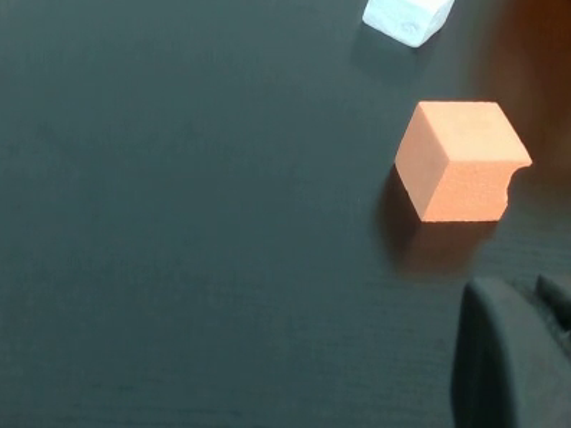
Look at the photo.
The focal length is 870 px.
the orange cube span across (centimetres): 6.0
